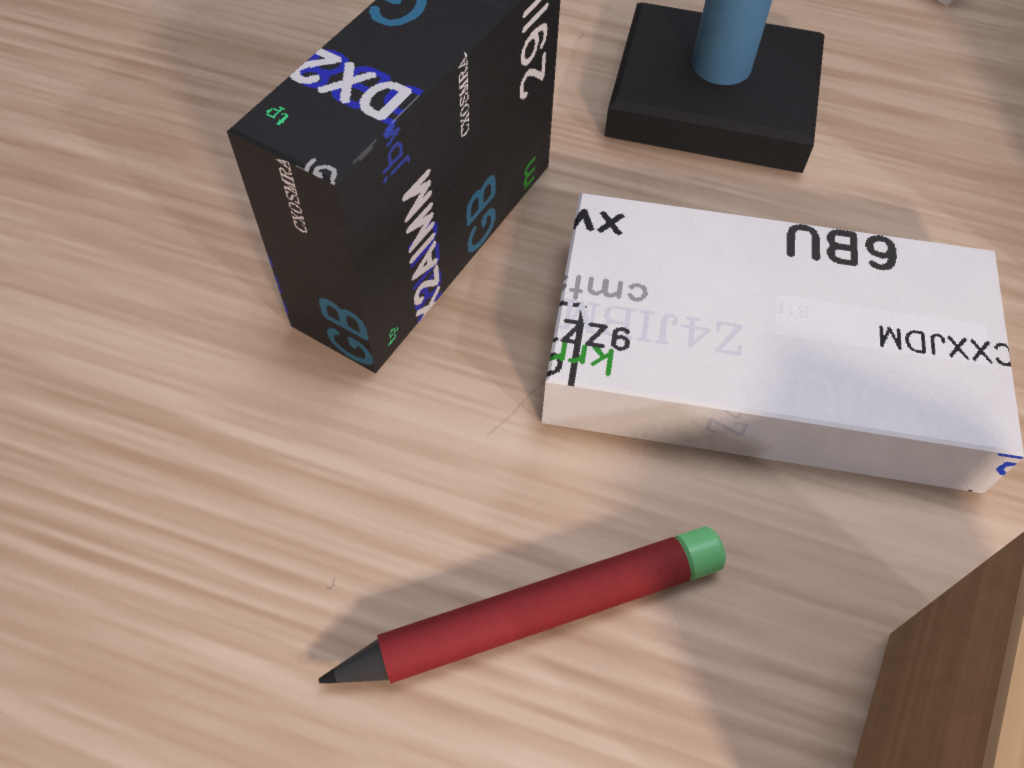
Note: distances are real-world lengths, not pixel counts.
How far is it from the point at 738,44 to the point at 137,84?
0.614 feet

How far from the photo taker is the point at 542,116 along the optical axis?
248 mm

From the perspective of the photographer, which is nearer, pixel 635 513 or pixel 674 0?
pixel 635 513

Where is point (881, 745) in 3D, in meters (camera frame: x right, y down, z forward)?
(0.071, 0.069, 0.172)

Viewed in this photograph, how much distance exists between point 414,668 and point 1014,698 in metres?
0.11

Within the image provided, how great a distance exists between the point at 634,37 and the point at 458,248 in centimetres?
9.8

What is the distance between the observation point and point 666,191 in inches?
10.52

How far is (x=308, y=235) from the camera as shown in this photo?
19.5 centimetres

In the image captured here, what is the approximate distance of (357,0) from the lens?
0.31 metres

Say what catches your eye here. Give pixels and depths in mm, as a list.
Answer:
- pen [533, 608]: 190 mm

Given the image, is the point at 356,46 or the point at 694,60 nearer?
the point at 356,46

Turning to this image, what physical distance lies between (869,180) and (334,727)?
8.41 inches

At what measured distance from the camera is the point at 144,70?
0.955 feet

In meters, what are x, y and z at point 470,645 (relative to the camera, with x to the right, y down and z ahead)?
(-0.009, 0.055, 0.187)

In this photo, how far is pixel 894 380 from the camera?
0.685 feet

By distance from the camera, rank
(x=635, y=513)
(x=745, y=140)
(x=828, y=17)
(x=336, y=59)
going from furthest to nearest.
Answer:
(x=828, y=17), (x=745, y=140), (x=635, y=513), (x=336, y=59)

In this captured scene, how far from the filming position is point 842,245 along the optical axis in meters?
0.23

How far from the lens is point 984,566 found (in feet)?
0.52
